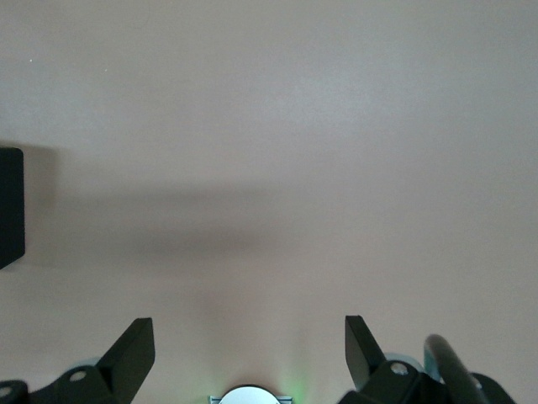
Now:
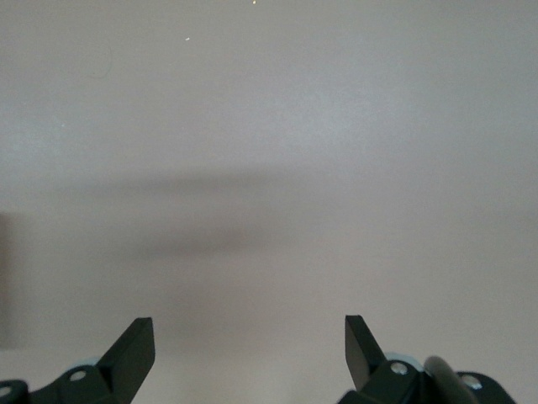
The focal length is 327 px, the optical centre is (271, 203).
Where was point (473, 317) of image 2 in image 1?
[462, 250]
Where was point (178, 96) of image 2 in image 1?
[208, 45]
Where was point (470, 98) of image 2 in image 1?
[464, 50]
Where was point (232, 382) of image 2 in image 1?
[248, 304]
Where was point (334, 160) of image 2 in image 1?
[343, 104]
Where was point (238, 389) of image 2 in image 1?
[253, 310]
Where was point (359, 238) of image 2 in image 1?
[363, 175]
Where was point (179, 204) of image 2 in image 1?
[206, 142]
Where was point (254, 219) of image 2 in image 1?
[271, 156]
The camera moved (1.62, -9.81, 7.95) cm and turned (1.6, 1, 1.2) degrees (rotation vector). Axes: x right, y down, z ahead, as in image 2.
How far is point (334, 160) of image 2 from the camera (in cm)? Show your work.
Match in image 1: (343, 104)
Lens distortion: small
Without the rotation = (343, 104) rotated by (-1.6, -1, -1.2) degrees = (335, 113)
Parallax in y = 113 - 160 = -47 px
Pixels from centre = 113 - 203 = -90 px
Depth = (focal length * move down - pixels from centre * move ahead) / parallax = (327 * (-9.81) - (-90) * 7.95) / (-47) = (-3207.87 - (-715.5)) / (-47) = -2492.37 / (-47) = 53.0 cm
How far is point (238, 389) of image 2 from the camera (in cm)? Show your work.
Match in image 1: (253, 310)
Lens distortion: small
Without the rotation = (253, 310) rotated by (-1.6, -1, -1.2) degrees = (249, 321)
Parallax in y = 321 - 389 = -68 px
Pixels from centre = 321 - 203 = 118 px
Depth = (focal length * move down - pixels from centre * move ahead) / parallax = (327 * (-9.81) - 118 * 7.95) / (-68) = (-3207.87 - 938.1) / (-68) = -4145.97 / (-68) = 61.0 cm
